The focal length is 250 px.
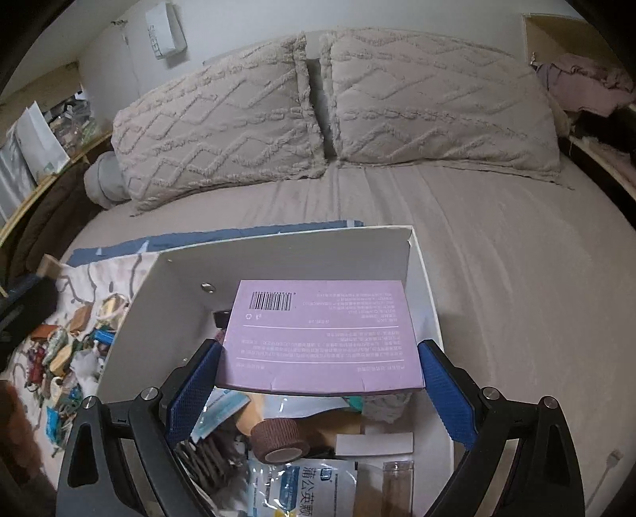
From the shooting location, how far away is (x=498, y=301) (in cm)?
25.3

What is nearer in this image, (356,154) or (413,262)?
(413,262)

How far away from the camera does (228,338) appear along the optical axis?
0.360ft

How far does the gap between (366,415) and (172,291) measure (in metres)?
0.241

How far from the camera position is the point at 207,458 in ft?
0.474

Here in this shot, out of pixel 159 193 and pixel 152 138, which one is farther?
pixel 159 193

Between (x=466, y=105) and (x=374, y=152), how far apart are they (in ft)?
0.880

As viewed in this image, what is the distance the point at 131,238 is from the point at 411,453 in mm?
760

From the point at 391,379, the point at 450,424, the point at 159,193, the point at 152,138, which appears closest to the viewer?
the point at 450,424

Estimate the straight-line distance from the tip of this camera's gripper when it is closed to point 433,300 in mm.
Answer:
70

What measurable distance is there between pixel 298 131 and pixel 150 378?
0.566m

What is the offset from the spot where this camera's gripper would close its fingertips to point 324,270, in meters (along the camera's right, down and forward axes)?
(0.003, -0.039, 0.101)

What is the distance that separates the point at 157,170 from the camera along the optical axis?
54.3 cm

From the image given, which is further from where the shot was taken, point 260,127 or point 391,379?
point 260,127

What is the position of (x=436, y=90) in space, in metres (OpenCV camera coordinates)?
(0.263, -0.415, 0.393)

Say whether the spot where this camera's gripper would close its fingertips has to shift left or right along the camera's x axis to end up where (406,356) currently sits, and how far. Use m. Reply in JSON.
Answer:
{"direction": "right", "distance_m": 0.038}

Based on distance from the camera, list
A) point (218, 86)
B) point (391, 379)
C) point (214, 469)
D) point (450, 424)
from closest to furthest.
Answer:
point (450, 424) → point (391, 379) → point (214, 469) → point (218, 86)

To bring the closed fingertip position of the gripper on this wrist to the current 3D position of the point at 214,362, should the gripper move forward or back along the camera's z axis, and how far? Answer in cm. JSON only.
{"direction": "back", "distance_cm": 3.2}

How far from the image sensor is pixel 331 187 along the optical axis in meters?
0.496

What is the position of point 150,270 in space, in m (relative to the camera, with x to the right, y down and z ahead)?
(-0.179, -0.003, 0.214)

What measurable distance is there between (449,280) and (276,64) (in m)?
0.584

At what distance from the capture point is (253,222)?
1.490 ft

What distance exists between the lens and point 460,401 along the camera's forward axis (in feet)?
0.216

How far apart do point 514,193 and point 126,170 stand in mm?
1046

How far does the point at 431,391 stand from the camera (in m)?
0.089

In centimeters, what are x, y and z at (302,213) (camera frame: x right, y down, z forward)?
(-3.4, -11.3, 44.8)

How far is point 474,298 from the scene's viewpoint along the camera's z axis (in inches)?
10.45
